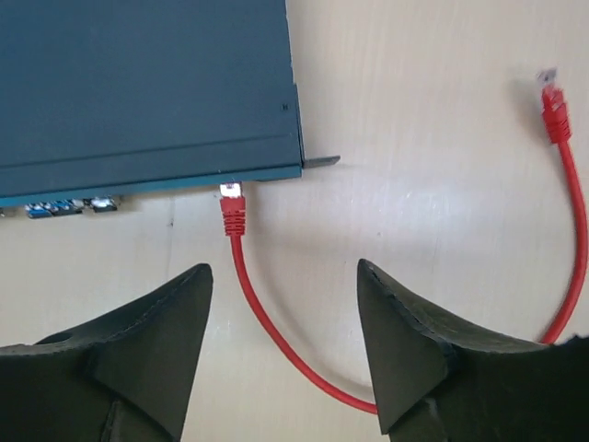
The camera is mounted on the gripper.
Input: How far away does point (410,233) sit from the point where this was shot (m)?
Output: 0.237
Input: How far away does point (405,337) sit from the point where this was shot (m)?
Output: 0.085
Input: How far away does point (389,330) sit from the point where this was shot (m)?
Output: 0.099
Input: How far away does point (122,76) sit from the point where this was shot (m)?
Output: 0.191
